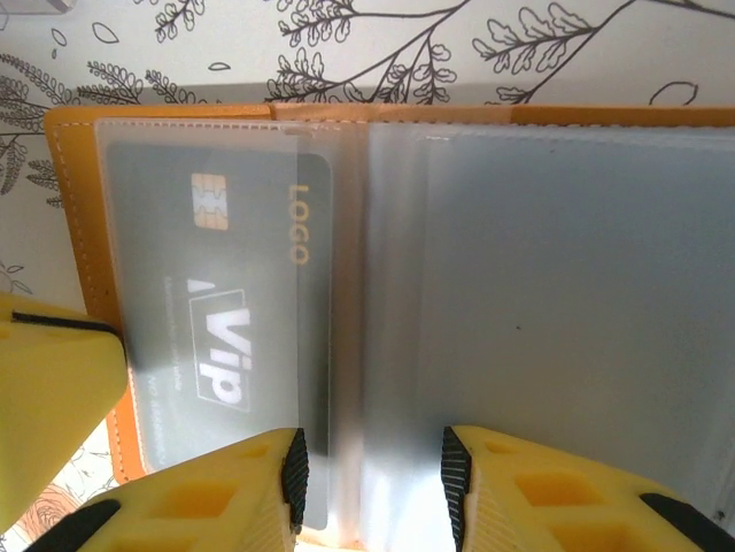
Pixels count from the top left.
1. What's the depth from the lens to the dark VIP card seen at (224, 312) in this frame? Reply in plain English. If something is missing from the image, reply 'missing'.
Maybe 9.6 centimeters.
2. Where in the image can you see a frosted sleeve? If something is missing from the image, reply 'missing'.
(528, 254)
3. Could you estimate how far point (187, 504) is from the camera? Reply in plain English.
It's about 6.9 centimeters away.
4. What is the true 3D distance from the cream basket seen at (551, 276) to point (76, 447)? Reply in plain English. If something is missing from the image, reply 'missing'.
missing
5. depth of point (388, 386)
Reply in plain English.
Depth: 9.1 centimeters.
